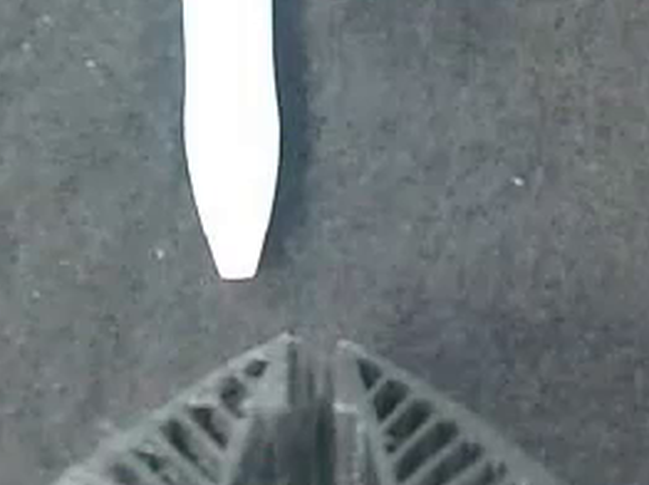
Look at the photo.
Quick check: how far is point column 561, row 310 from point column 405, row 176, in mm? A rough figure will do.
26
depth of point column 338, row 100
Measure in mm. A rough figure will do.
146
Looking at this photo, what's the depth of point column 1, row 463, in mm? A rough figure will do.
147
Please report the distance between the lens and point column 405, row 176. Measure in mm. A rough figure will do.
144
How far is point column 199, row 374 from where the picture was taken, in mm? A rough figure will do.
144
